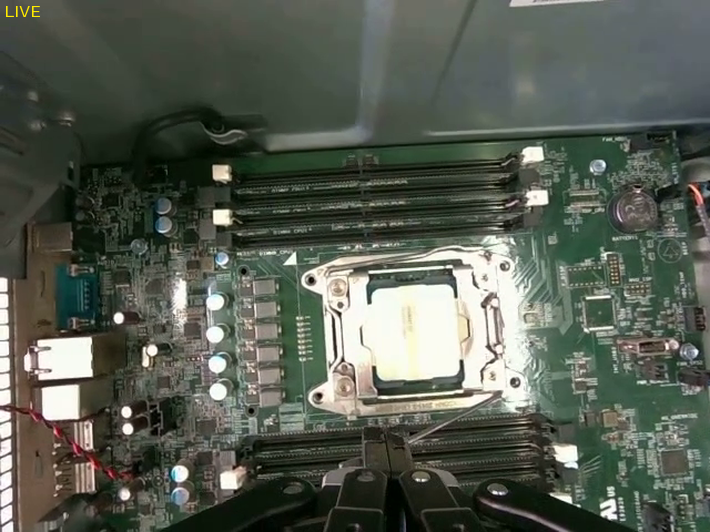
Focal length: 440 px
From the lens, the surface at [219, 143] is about 20.0 cm away.
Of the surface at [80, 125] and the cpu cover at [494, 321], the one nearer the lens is the surface at [80, 125].
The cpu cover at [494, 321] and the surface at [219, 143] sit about 15.2 cm from each other.
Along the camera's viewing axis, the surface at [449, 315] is 20.3 cm out.
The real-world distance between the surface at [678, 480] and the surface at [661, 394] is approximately 4.1 cm.
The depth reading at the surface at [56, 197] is 19.9 cm.
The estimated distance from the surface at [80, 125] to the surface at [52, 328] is 8.9 cm.
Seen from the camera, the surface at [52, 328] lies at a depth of 19.2 cm.
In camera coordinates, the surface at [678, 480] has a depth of 20.9 cm.
